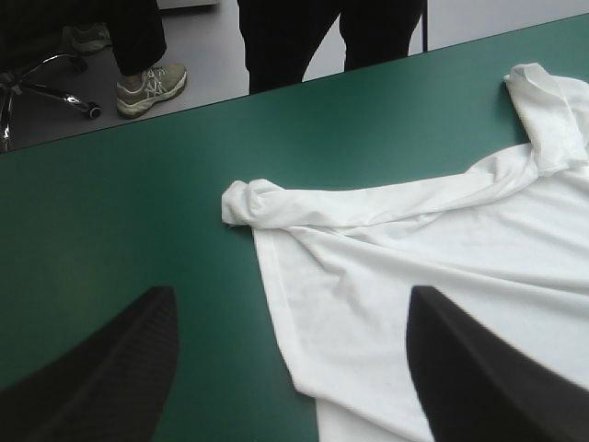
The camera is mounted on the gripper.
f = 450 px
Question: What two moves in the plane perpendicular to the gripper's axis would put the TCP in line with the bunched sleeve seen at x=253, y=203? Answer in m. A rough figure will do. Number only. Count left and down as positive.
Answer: (0.04, 0.12)

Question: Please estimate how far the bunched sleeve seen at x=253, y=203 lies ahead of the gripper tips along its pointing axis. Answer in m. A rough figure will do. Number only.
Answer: 0.39

